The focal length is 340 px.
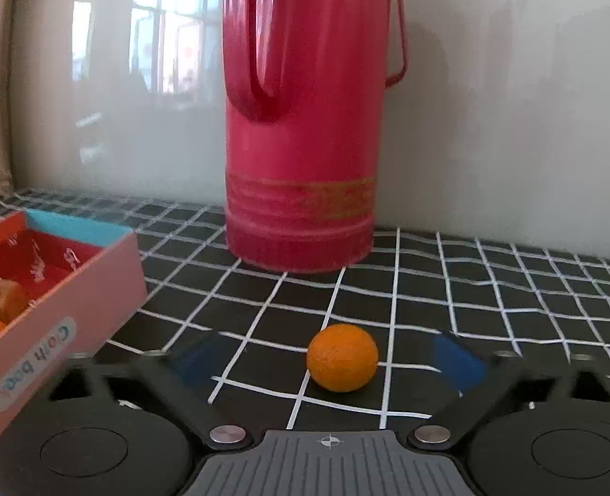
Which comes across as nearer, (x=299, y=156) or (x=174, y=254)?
(x=299, y=156)

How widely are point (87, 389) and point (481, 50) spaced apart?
41.6cm

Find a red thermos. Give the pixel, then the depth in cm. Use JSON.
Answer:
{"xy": [305, 114], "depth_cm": 23.9}

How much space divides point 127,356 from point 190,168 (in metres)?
0.304

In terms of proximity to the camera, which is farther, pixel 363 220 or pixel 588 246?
pixel 588 246

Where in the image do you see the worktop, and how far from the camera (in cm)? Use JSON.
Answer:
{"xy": [541, 301], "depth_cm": 25.0}

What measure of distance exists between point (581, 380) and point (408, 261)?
248mm

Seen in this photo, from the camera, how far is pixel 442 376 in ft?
0.605

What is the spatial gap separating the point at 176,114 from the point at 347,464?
0.456 metres

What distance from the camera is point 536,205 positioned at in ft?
1.132

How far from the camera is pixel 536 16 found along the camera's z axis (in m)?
0.260

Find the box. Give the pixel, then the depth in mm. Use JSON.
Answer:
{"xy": [58, 301], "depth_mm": 155}

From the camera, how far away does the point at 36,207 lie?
1.352 feet

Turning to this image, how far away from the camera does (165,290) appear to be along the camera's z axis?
0.851 feet

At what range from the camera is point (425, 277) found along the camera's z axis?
0.935 ft

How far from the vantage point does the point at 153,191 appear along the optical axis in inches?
18.41

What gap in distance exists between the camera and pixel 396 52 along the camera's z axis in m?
0.296

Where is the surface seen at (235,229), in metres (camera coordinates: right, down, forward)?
(-0.061, -0.016, 0.305)

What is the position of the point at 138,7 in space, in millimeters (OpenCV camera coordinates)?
(-241, -336, 363)

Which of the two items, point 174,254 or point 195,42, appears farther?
point 195,42
